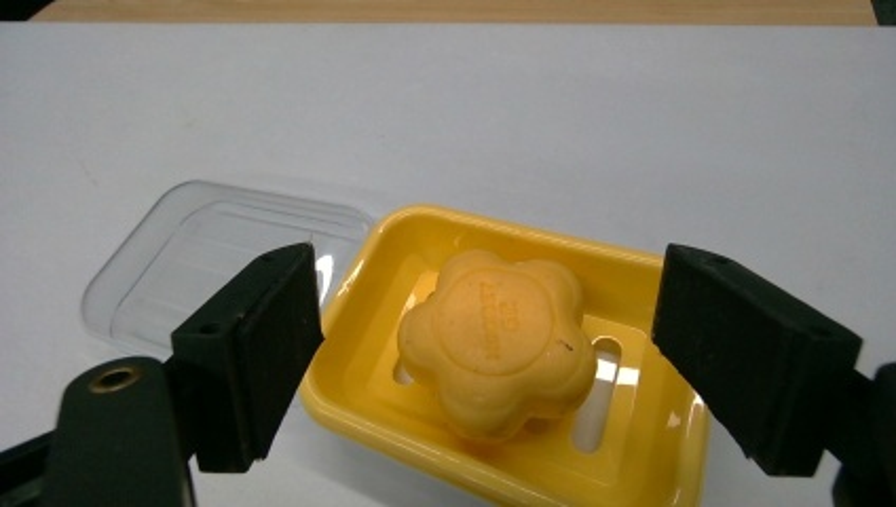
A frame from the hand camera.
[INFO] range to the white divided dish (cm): No white divided dish in this image
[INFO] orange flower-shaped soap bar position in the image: column 497, row 343
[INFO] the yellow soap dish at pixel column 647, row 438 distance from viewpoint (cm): 15.0
